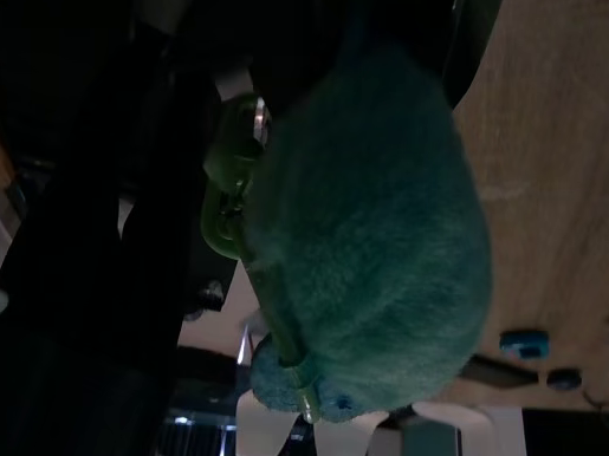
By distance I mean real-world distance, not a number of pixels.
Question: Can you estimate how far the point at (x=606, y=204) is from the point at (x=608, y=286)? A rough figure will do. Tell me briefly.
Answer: 0.16 m

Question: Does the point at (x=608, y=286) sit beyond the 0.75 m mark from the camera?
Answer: No.

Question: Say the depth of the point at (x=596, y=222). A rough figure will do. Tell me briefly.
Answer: 0.39 m, roughly.

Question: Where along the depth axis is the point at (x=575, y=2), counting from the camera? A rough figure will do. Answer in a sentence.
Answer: That's 0.23 m.

